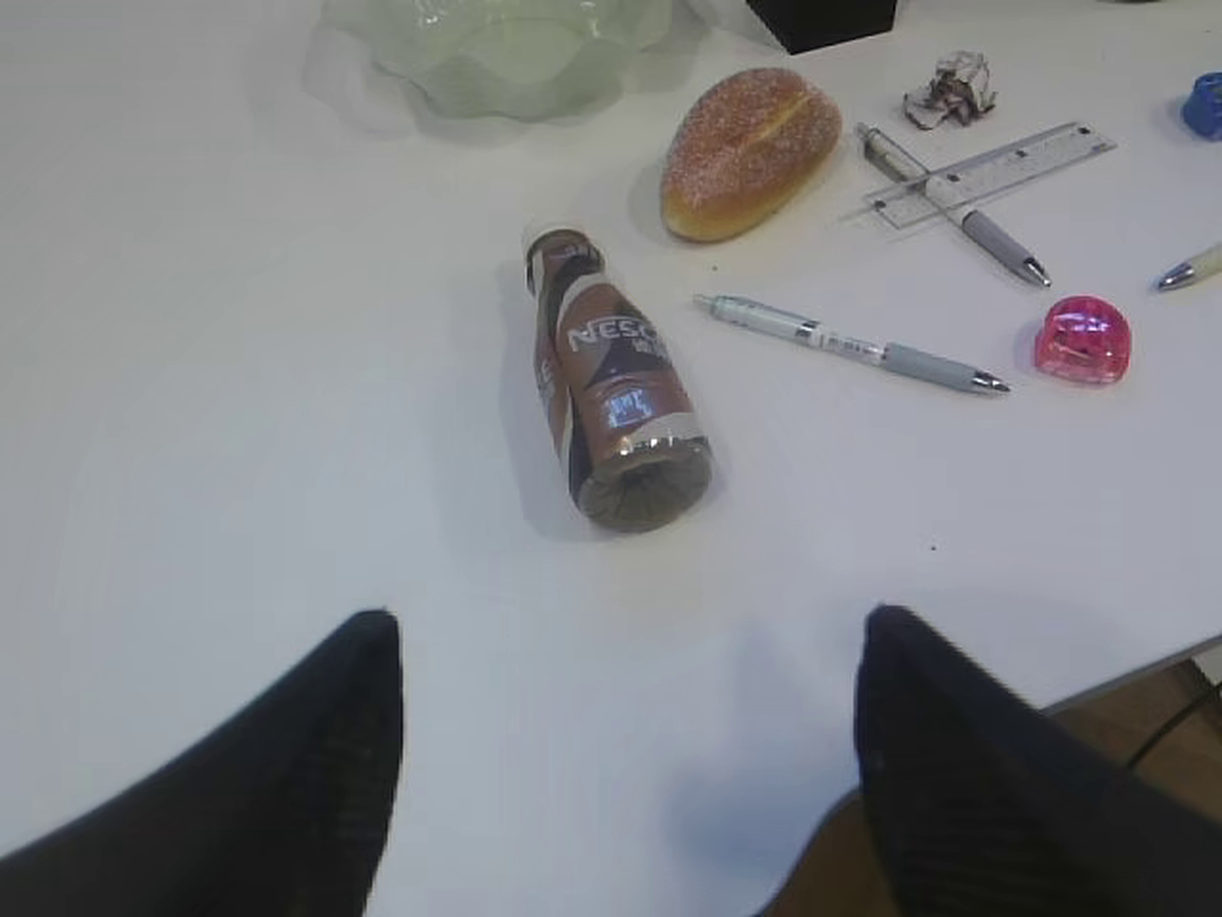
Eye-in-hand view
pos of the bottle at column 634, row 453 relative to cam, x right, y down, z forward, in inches (0.3, 0.4, 13.6)
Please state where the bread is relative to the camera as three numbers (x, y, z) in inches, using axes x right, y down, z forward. (2.8, -5.6, 18.1)
